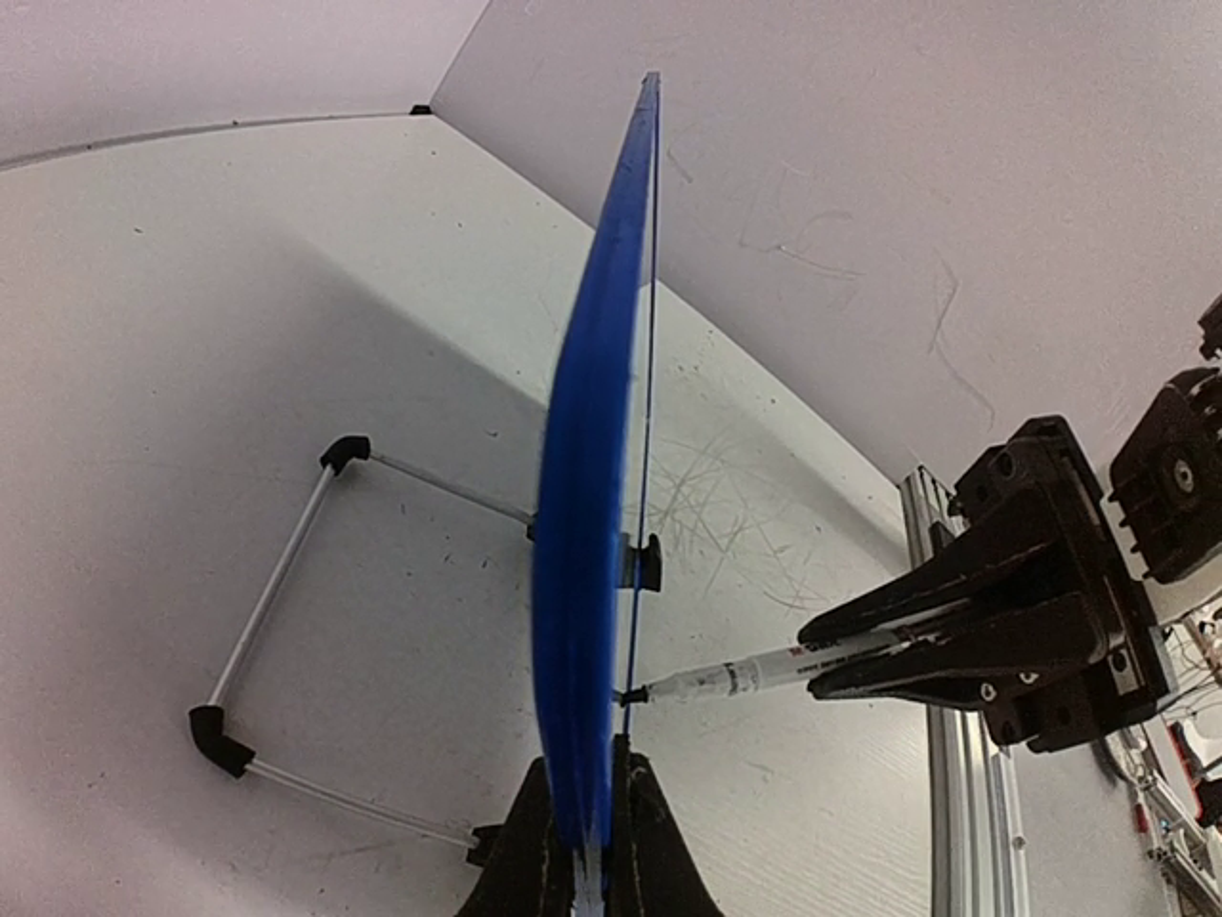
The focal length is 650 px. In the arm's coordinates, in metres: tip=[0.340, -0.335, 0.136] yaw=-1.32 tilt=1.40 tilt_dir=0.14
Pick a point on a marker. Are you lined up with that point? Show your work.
Marker: pixel (753, 673)
Spot straight below the gripper: (372, 900)
Gap right in the image ≈ 0.056 m
Gap up in the image ≈ 0.046 m
Image right, in the arm's axes = (cos(yaw), sin(yaw)) = (cos(-1.32), sin(-1.32)) = (0.248, -0.969)
Image up, in the arm's axes = (-sin(yaw), cos(yaw)) = (0.969, 0.248)
Move = gap right * image right + gap up * image up = 0.056 * (0.248, -0.969) + 0.046 * (0.969, 0.248) = (0.058, -0.043) m
Target = tip + move = (0.340, -0.335) + (0.058, -0.043) = (0.398, -0.378) m
Distance to move = sqrt(0.058^2 + (-0.043)^2) = 0.072 m
Lined up (within 0.02 m)? 0.072 >= 0.02, so no
